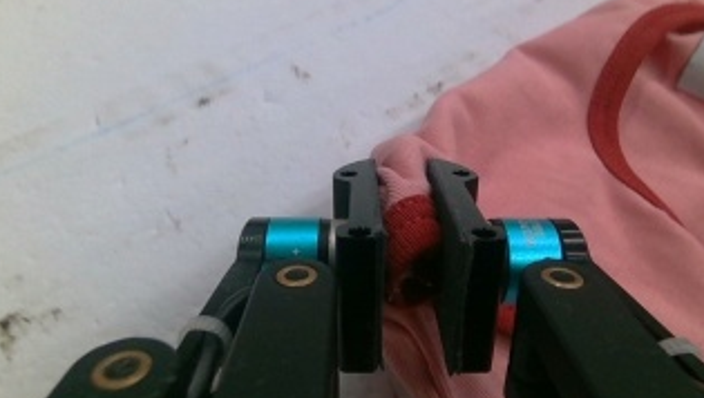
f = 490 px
Distance of point (689, 329) from the lens? No need to be exact.
=> It's about 4 in away.
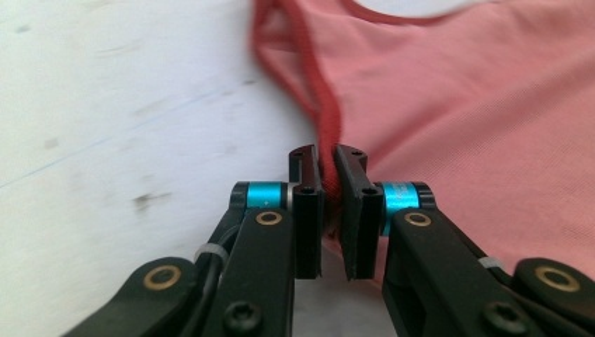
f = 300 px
Distance of point (327, 96) from the lens? No need to be exact.
=> It's about 5 in away.
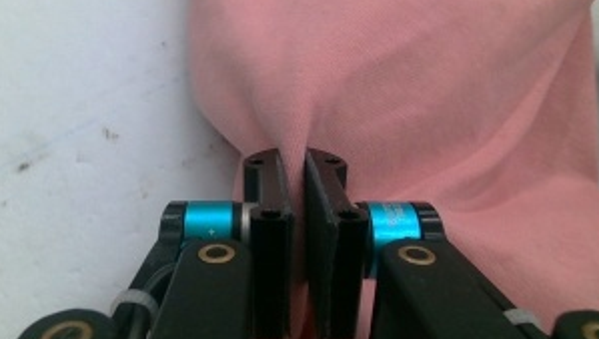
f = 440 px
Distance of point (531, 149) from the lens? No need to be exact.
=> It's about 7 in away.
